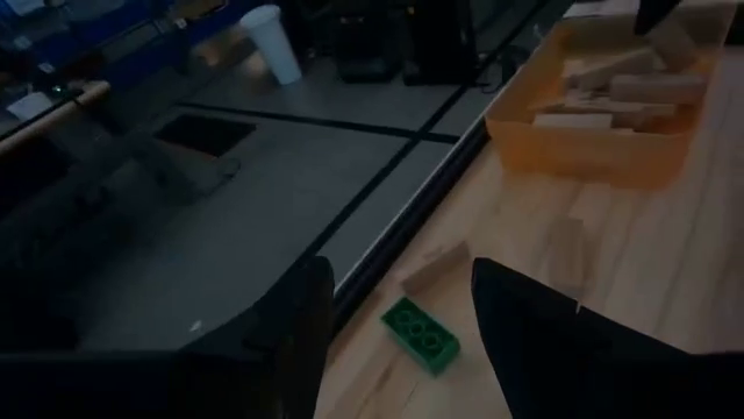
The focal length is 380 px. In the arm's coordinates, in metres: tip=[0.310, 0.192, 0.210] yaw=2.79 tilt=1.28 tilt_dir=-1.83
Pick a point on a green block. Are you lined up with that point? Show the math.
Green block: pixel (421, 338)
Going straight down, the gripper lands: below the image
Gap right in the image: about -0.034 m
Gap up in the image: about 0.106 m
Image right, in the arm's axes = (cos(yaw), sin(yaw)) = (cos(2.79), sin(2.79)) = (-0.939, 0.344)
Image up, in the arm's axes = (-sin(yaw), cos(yaw)) = (-0.344, -0.939)
Move = gap right * image right + gap up * image up = -0.034 * (-0.939, 0.344) + 0.106 * (-0.344, -0.939) = (-0.005, -0.111) m
New position = tip + move = (0.310, 0.192) + (-0.005, -0.111) = (0.305, 0.081) m
Length of the move = sqrt((-0.005)^2 + (-0.111)^2) = 0.111 m
Lined up (within 0.02 m)? 0.111 >= 0.02, so no
